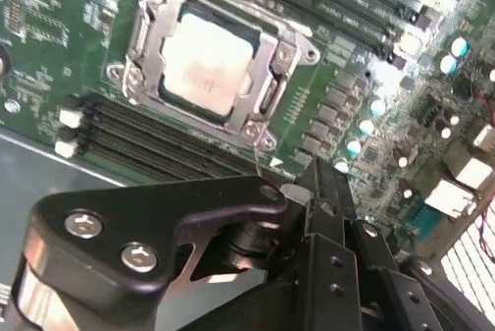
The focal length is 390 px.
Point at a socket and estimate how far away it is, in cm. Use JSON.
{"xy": [209, 57], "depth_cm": 20.3}
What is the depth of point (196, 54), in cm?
20.3
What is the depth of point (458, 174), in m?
0.211
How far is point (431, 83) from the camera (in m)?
0.213
